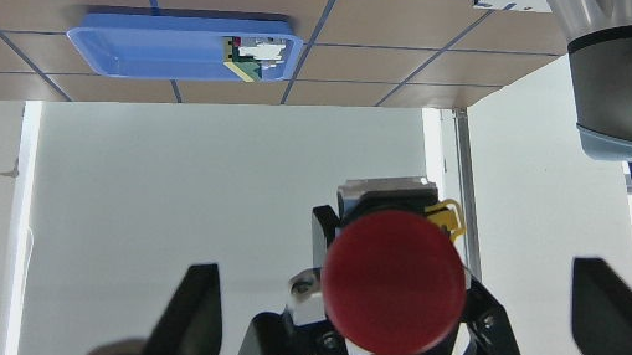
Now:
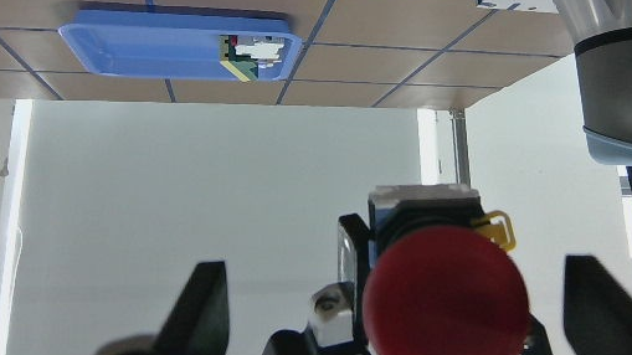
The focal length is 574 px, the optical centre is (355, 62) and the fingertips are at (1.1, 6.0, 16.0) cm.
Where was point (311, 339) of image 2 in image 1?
[288, 319]
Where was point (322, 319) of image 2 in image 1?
[297, 300]
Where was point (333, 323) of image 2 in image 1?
[307, 303]
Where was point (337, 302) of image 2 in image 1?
[310, 285]
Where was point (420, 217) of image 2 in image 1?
[378, 205]
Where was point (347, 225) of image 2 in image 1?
[319, 215]
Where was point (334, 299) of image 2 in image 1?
[308, 283]
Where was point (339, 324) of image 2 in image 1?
[312, 304]
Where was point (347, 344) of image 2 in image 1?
[320, 323]
